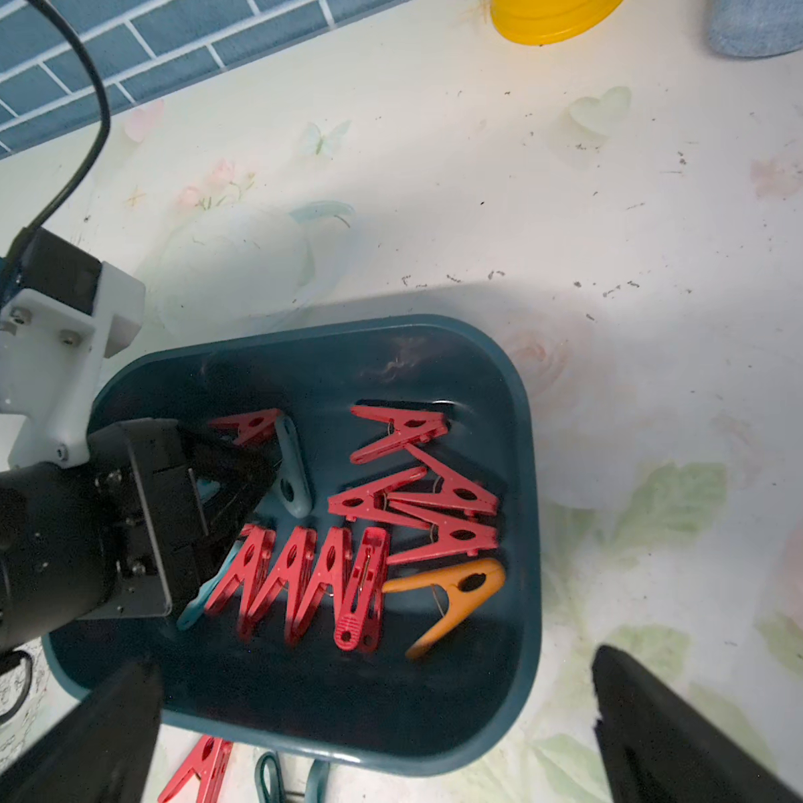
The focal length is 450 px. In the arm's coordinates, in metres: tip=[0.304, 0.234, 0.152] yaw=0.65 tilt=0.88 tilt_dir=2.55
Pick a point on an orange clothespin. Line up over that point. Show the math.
Orange clothespin: pixel (451, 591)
Going straight down, the gripper lands at: (473, 632)
Error right in the image ≈ -0.007 m
Error up in the image ≈ 0.017 m
Image right, in the arm's axes = (cos(yaw), sin(yaw)) = (cos(0.65), sin(0.65)) = (0.796, 0.605)
Image up, in the arm's axes = (-sin(yaw), cos(yaw)) = (-0.605, 0.796)
Move = error right × image right + error up × image up = -0.007 × (0.796, 0.605) + 0.017 × (-0.605, 0.796) = (-0.016, 0.009) m
Target = tip + move = (0.304, 0.234) + (-0.016, 0.009) = (0.288, 0.243) m
Distance to move = √((-0.016)² + 0.009²) = 0.018 m
Lined up already (within 0.02 m)? 0.018 < 0.02, so yes
